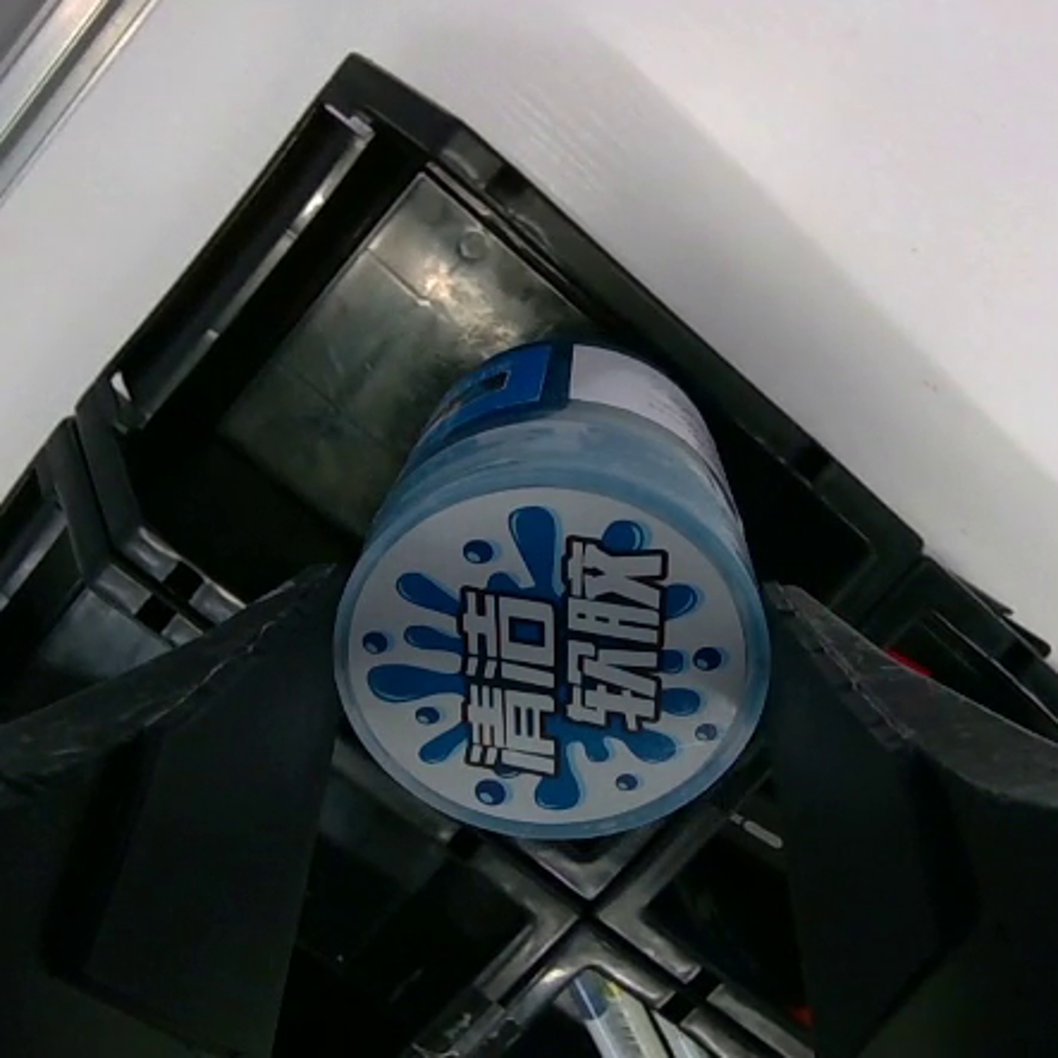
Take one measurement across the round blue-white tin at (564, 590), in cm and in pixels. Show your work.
True span ~ 5.9 cm
Edge pixels: (338, 649), (743, 545)
Span in the image = sqrt((743 - 338)**2 + (649 - 545)**2) = 418 px
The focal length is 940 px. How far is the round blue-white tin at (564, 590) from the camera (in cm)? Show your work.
Distance = focal length * true span / span in the image = 940 * 5.9 / 418 = 13.3 cm
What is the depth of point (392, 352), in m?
0.28
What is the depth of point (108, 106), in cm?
26.3
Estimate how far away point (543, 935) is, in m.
0.23
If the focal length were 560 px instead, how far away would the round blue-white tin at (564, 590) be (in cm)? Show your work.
Distance = focal length * true span / span in the image = 560 * 5.9 / 418 = 7.9 cm
